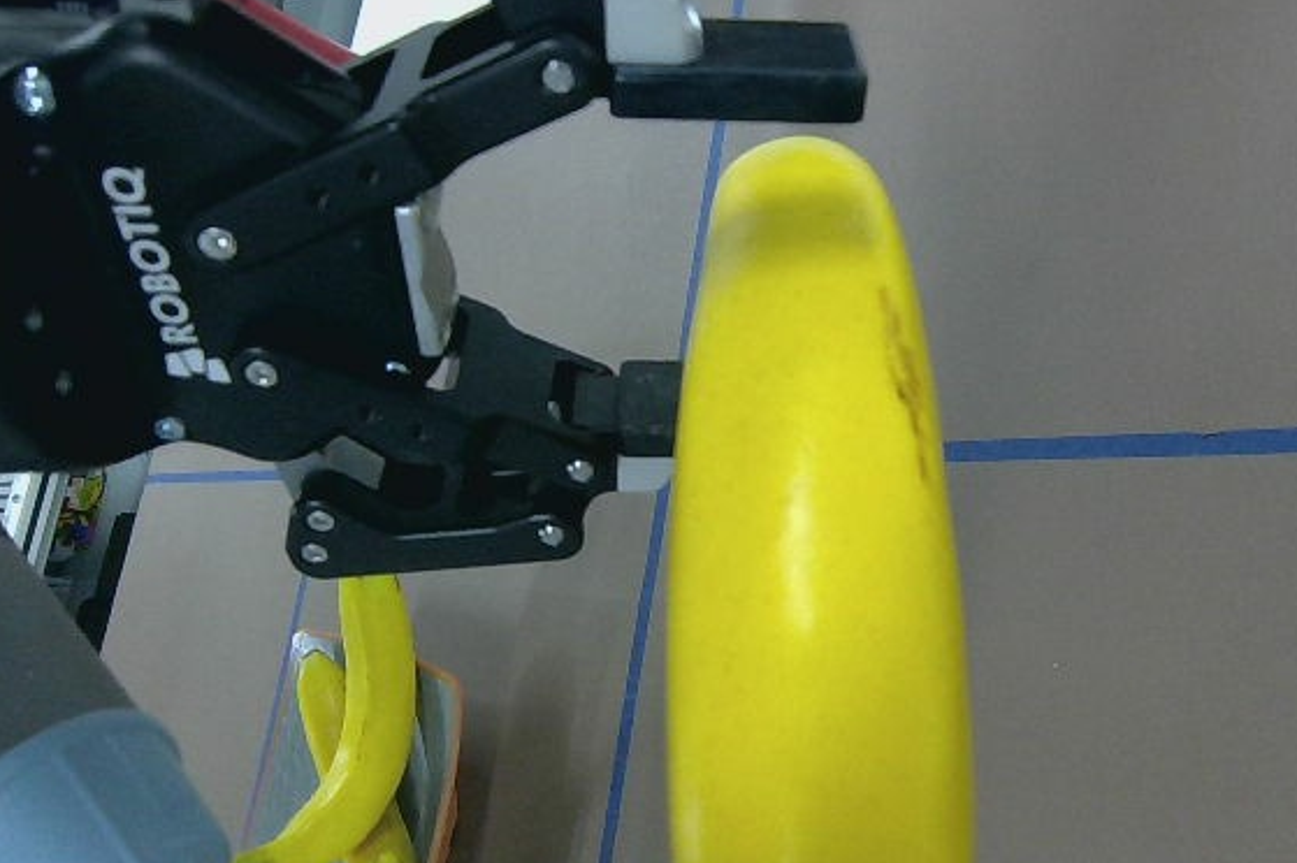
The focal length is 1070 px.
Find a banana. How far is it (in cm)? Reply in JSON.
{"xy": [820, 734], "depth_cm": 12.9}
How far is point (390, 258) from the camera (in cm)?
19.2
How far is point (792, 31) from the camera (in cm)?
16.6
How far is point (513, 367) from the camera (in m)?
0.227
